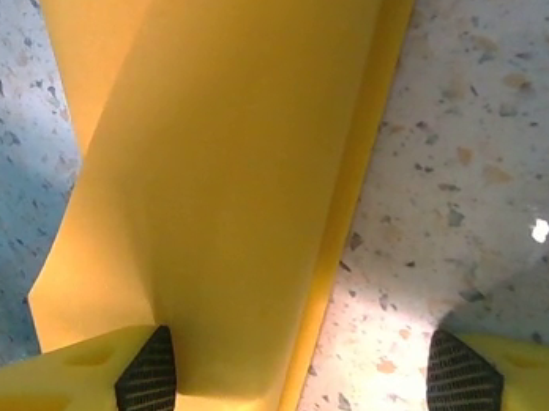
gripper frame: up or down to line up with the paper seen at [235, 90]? up
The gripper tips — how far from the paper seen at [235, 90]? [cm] roughly 4.2 cm
